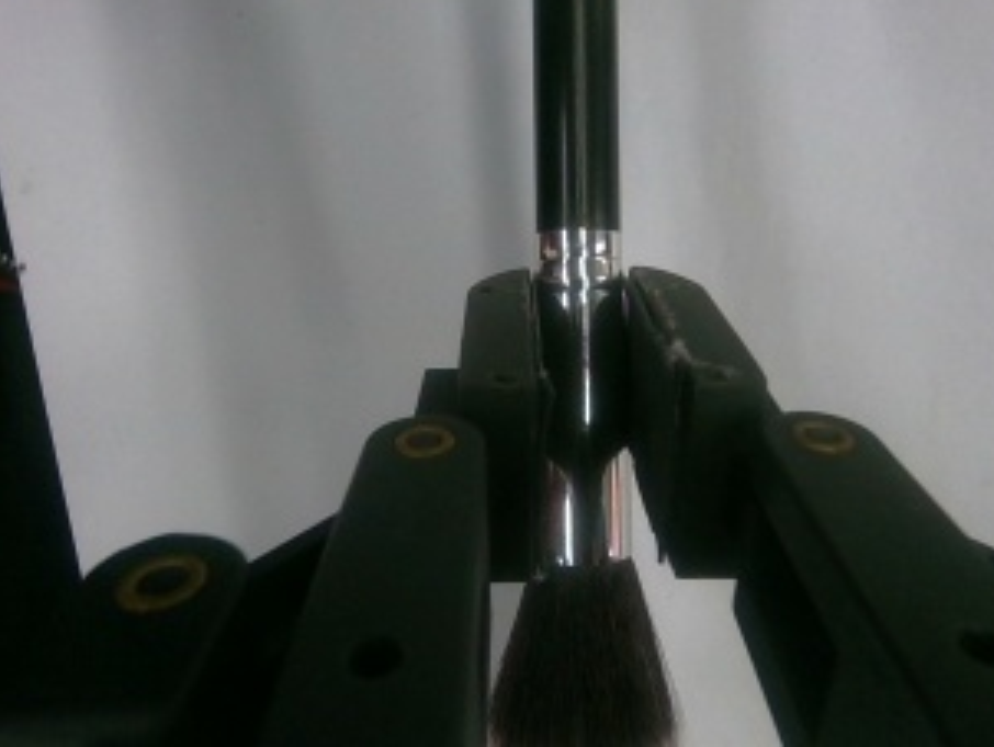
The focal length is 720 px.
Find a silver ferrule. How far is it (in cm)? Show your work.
Position in the image: (580, 261)
Edges: (580, 231), (584, 563)
Span in the image = sqrt((584 - 580)^2 + (563 - 231)^2) = 332 px
Actual span: about 4.1 cm
Depth = focal length * actual span / span in the image = 720 * 4.1 / 332 = 8.9 cm
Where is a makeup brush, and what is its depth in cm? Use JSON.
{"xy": [580, 692], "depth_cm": 8.6}
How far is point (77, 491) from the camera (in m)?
0.171
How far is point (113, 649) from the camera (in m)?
0.050
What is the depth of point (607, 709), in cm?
8.5
